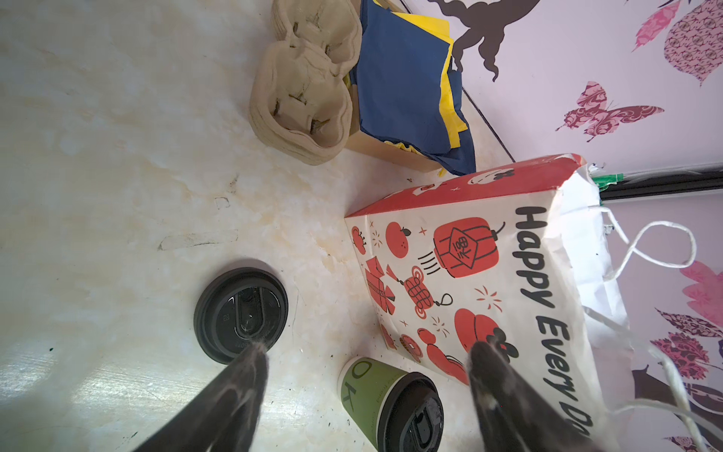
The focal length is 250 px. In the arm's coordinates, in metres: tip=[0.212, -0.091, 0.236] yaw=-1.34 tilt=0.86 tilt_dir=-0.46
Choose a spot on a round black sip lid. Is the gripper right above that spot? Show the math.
Round black sip lid: at (242, 308)
Where the gripper would land: (243, 297)
Gap right in the picture ≈ 0.000 m
Gap up in the picture ≈ -0.010 m
Picture right, in the arm's axes = (cos(yaw), sin(yaw)) = (cos(-1.34), sin(-1.34)) = (0.229, -0.973)
Picture up, in the arm's axes = (-sin(yaw), cos(yaw)) = (0.973, 0.229)
Move = gap right × picture right + gap up × picture up = 0.000 × (0.229, -0.973) + (-0.010) × (0.973, 0.229) = (-0.010, -0.002) m
Goal = tip + move = (0.212, -0.091) + (-0.010, -0.002) = (0.202, -0.093) m
Distance to move = √((-0.010)² + (-0.002)²) = 0.010 m
Lined up (within 0.02 m)? 0.010 < 0.02, so yes
